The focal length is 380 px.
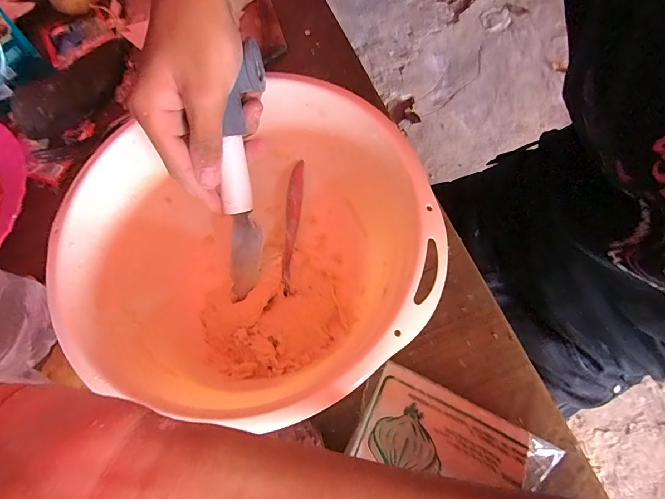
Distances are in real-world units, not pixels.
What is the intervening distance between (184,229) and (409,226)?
0.208 metres

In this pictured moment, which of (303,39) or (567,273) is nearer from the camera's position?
(567,273)

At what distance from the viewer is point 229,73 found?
227 millimetres

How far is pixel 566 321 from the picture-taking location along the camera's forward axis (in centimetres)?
38.9

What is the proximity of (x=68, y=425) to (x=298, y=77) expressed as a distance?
0.833 feet

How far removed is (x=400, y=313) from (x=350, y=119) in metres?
0.148

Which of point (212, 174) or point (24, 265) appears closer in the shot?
point (212, 174)

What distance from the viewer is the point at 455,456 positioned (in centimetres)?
23.3

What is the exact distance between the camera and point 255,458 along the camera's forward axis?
4.81 inches

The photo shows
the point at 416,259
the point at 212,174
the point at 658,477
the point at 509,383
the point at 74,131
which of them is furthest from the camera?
the point at 658,477

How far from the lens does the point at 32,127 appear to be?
0.380 meters

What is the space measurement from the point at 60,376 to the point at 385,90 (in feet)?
4.348

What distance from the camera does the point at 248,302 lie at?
0.987ft

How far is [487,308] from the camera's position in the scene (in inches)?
12.20

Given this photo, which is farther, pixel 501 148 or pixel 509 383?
pixel 501 148

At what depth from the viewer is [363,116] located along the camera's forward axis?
26.5 cm

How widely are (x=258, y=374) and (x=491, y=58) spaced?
4.766 ft

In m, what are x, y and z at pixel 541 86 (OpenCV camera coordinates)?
(0.707, -0.551, 1.280)

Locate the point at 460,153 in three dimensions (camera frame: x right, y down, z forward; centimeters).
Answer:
(40.6, -30.3, 120.2)

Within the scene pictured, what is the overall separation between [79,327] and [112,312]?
0.105 feet

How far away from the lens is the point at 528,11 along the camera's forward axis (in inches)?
55.92

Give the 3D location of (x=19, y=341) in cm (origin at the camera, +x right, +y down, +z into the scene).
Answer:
(-23.9, 7.0, 28.9)

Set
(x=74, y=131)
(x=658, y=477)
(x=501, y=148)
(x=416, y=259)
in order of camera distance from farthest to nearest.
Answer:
(x=501, y=148), (x=658, y=477), (x=74, y=131), (x=416, y=259)
